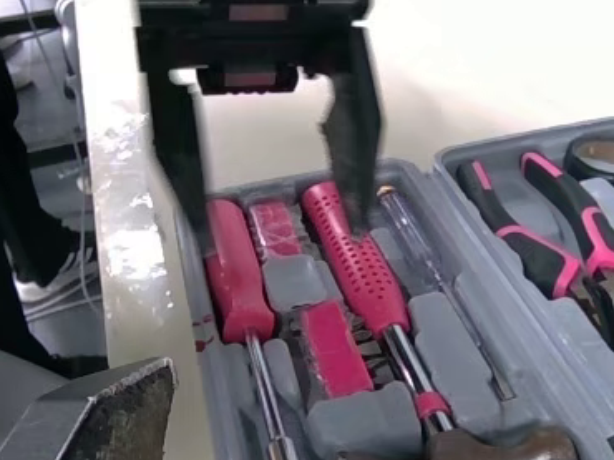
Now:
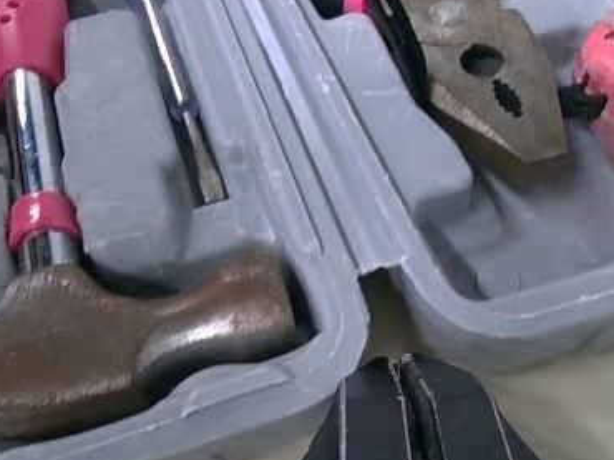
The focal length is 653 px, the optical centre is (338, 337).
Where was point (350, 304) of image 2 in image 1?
[607, 451]
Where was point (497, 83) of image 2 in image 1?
out of view
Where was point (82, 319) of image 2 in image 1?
[476, 456]
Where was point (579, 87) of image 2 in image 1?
out of view
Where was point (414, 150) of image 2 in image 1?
out of view
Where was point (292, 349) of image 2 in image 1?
out of view
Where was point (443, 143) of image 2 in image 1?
out of view
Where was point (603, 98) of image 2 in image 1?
out of view
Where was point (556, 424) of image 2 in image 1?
out of view
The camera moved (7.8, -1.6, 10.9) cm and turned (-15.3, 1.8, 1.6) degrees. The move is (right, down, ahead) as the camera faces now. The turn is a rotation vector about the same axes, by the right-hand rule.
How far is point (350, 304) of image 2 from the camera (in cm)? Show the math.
Match in image 1: (607, 451)
Lens distortion: small
Without the rotation = (607, 451) rotated by (15.3, -1.8, -1.6) degrees = (582, 268)
Parallax in x = 582 − 350 = 232 px
Pixels from centre = 582 − 338 = 244 px
Depth = (focal length × move right − pixels from centre × move ahead) ÷ parallax = (653 × 7.8 − 244 × 10.9) ÷ 232 = (5093.4 − 2659.6) ÷ 232 = 2433.8 ÷ 232 = 10.5 cm
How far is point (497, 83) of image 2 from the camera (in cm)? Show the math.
Match in image 1: out of view, so can't triangulate
Depth by eye ≈ 12.5 cm
